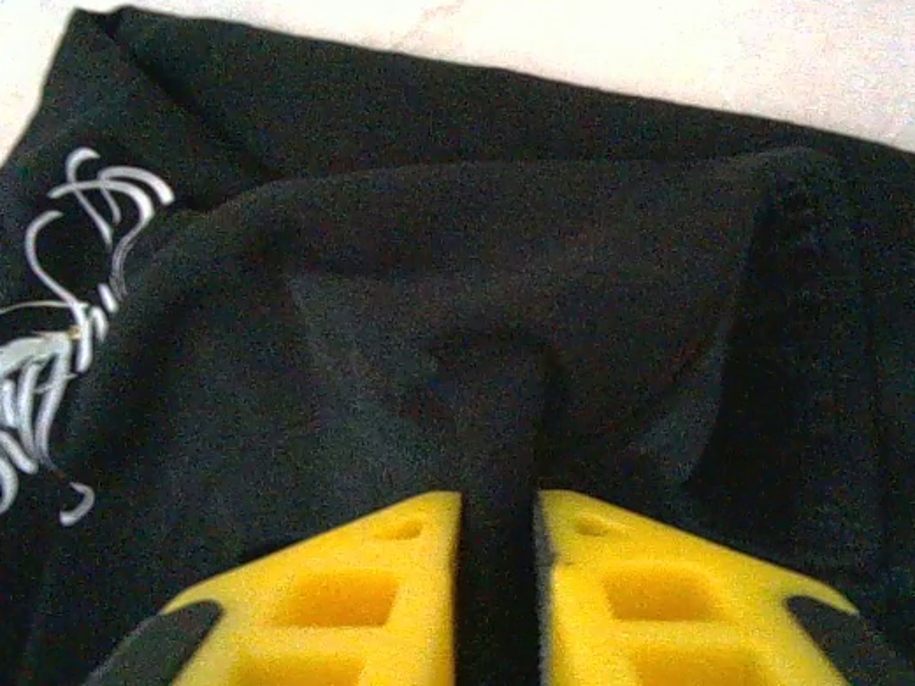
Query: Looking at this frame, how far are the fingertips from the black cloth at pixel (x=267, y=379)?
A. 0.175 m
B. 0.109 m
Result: B.
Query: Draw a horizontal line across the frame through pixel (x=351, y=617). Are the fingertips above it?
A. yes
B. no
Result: A.
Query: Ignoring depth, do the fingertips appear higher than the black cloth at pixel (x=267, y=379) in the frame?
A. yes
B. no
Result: B.
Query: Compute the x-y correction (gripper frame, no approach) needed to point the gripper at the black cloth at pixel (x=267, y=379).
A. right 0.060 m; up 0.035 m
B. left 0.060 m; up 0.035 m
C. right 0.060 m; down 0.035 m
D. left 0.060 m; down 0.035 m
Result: D.
